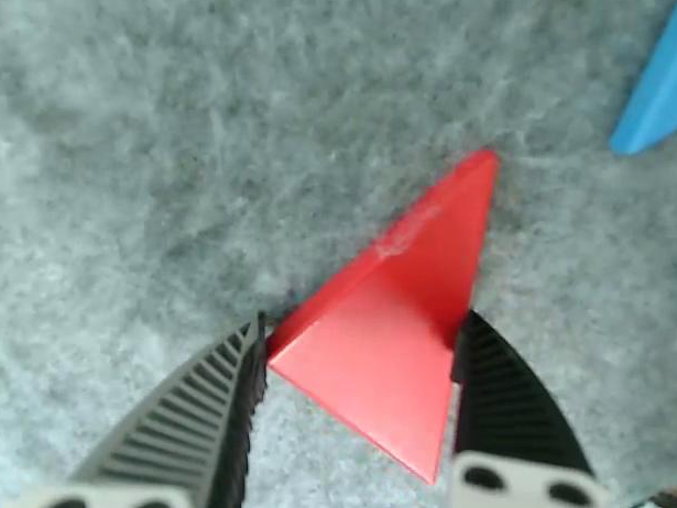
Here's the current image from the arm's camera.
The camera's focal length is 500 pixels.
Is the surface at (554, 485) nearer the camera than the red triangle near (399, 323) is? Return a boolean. true
